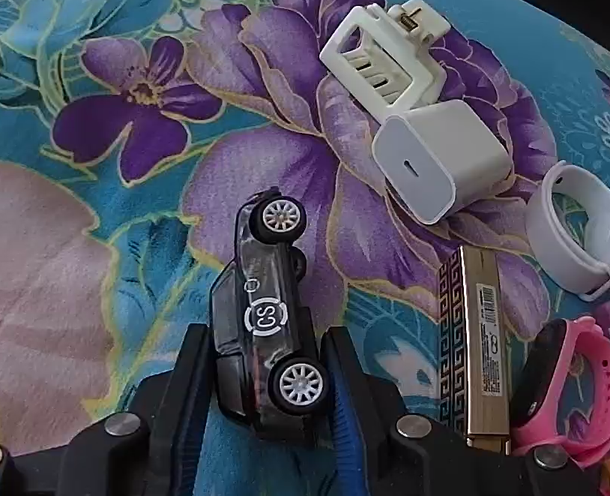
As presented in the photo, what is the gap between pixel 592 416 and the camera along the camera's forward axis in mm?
149

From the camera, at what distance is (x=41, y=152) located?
0.477 ft

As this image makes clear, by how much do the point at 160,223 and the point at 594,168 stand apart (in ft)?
0.733

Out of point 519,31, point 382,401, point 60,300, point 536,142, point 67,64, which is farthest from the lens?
point 519,31

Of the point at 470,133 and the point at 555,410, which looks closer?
the point at 555,410

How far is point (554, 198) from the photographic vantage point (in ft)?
0.657

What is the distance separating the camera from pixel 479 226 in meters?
0.182

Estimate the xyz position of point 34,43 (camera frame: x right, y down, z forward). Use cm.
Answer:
(-11.5, -8.7, 15.8)

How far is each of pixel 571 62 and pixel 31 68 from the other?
0.324m

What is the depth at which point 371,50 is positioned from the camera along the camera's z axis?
0.191 m

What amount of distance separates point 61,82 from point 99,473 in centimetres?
15.0

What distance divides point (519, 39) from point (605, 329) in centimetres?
19.8

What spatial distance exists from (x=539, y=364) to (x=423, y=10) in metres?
0.150

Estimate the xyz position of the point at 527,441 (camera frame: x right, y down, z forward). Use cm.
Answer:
(7.1, 6.2, 12.5)

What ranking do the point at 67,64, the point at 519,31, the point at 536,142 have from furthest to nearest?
1. the point at 519,31
2. the point at 536,142
3. the point at 67,64

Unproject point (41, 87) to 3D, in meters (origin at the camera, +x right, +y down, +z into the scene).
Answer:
(-0.103, -0.063, 0.152)

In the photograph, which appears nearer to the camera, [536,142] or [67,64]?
[67,64]

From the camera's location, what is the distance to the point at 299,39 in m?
0.208

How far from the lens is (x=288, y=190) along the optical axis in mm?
164

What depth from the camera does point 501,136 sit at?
0.212 meters

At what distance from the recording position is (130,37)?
178 mm

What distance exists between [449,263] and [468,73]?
131 millimetres

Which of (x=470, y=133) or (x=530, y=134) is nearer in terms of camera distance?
(x=470, y=133)
